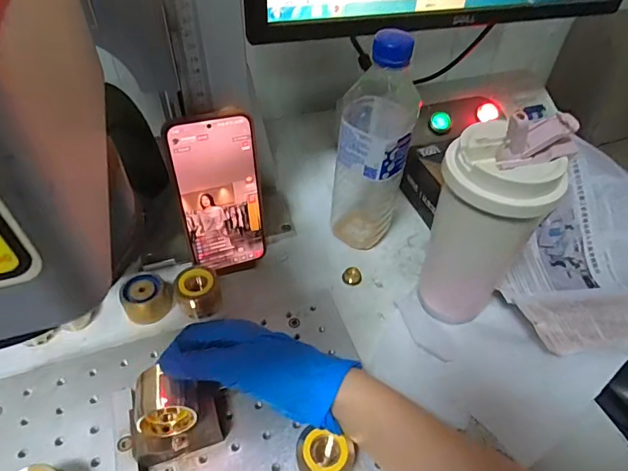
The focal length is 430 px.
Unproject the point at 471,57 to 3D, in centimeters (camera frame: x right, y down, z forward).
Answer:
(30.3, -34.4, 82.1)

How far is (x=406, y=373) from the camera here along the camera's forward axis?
1.266 ft

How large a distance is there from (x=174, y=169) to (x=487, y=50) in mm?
690

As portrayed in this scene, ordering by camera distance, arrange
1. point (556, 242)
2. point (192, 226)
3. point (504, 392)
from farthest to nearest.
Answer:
point (556, 242), point (192, 226), point (504, 392)

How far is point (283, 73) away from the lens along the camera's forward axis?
2.294 feet

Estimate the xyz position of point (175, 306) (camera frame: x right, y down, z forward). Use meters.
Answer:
(-0.136, 0.070, 0.428)

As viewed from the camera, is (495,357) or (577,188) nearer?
(495,357)

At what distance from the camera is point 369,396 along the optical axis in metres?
0.292

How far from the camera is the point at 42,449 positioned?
0.330 metres

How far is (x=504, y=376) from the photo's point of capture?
1.217 feet

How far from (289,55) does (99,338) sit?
1.634 feet

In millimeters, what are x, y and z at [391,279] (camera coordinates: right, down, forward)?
(83, 47, 461)

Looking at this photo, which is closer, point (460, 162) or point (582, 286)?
point (460, 162)

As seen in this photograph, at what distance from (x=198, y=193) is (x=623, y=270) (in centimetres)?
44.9

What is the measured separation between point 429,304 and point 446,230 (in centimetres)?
8.8

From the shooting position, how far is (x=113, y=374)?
374mm

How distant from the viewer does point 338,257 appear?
475 millimetres

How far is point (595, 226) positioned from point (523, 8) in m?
0.250

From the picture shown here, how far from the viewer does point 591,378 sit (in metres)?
0.359

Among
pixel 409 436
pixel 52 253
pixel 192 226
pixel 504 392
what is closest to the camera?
pixel 52 253

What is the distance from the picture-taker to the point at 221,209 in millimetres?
414

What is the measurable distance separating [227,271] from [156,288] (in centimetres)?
7.6

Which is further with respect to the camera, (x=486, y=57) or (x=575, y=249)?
(x=486, y=57)
